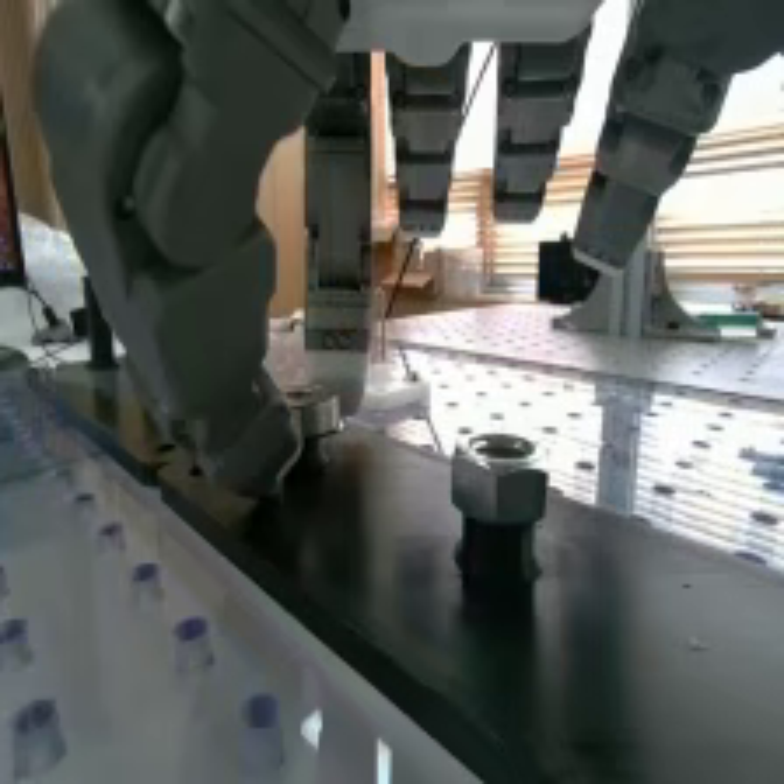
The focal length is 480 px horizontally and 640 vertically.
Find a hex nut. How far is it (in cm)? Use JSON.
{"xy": [495, 477], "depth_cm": 8.9}
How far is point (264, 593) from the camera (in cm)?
10.1
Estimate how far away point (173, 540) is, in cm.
12.0
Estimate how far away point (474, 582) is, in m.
0.09
